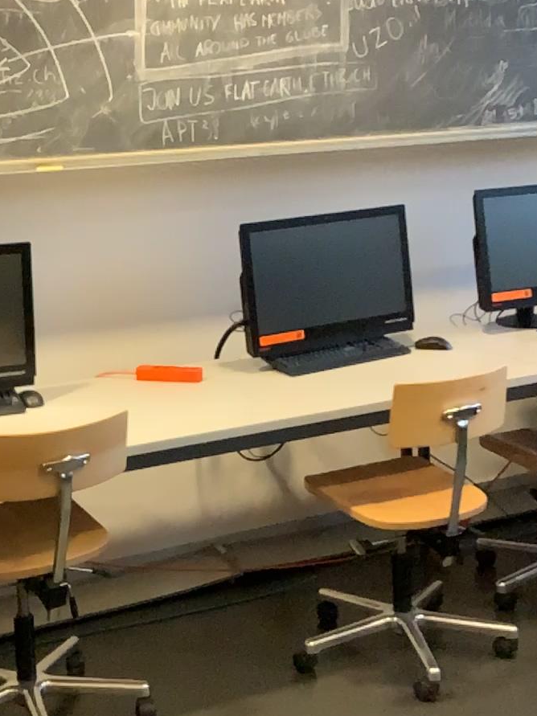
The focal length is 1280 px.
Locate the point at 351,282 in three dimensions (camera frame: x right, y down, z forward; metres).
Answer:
(0.25, -0.23, 3.86)

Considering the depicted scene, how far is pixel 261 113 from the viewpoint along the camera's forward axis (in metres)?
3.80

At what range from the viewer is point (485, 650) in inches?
141

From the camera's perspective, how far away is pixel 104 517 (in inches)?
165

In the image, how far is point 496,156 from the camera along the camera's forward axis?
444 cm

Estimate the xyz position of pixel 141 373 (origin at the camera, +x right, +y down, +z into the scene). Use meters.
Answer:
(-0.35, 0.04, 3.56)

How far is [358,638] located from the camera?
359 cm

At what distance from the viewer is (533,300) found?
4.32m

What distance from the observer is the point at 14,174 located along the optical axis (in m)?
3.65

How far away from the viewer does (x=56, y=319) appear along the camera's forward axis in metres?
3.88

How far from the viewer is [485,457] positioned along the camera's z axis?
440 centimetres
